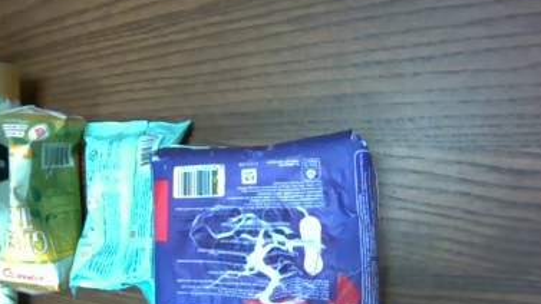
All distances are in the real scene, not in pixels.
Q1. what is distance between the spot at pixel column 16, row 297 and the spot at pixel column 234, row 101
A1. 22.9 centimetres.

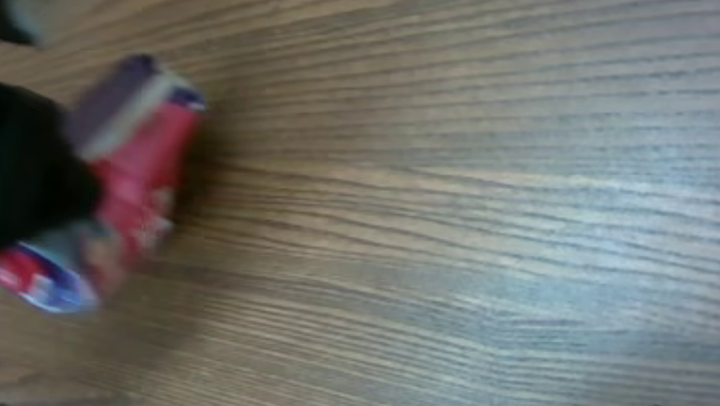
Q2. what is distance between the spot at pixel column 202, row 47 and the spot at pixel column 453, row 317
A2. 24.9 centimetres.

